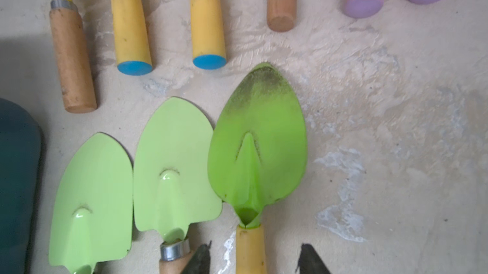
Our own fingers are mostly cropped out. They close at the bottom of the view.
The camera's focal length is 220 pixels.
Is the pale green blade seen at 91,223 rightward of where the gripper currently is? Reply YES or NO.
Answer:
NO
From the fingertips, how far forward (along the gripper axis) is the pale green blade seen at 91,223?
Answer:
0.056 meters
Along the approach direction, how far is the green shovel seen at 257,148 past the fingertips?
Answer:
0.061 meters
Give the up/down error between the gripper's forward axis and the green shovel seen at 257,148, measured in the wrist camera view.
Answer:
0.018 meters up
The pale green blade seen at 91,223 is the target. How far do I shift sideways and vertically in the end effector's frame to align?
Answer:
0.124 meters left, then 0.039 meters down
